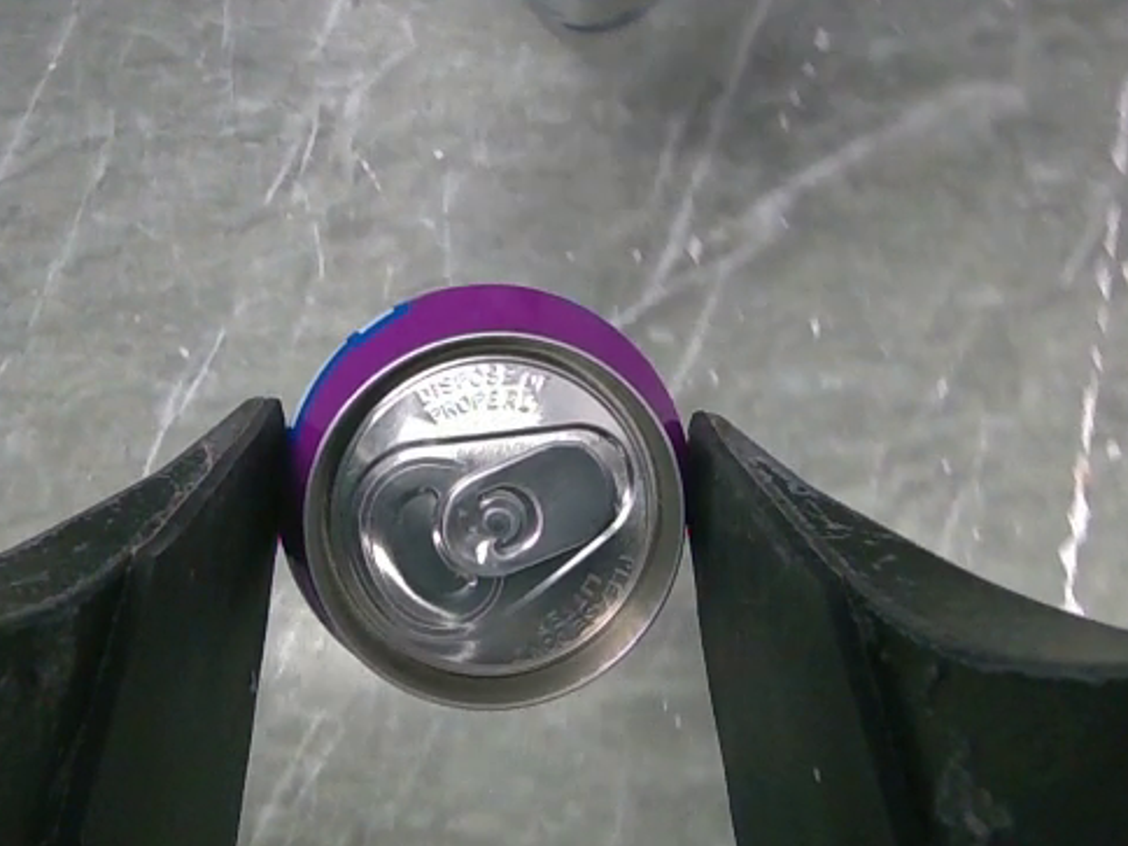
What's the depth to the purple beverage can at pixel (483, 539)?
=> 5.0 in.
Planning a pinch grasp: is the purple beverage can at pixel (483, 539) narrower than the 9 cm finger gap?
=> Yes.
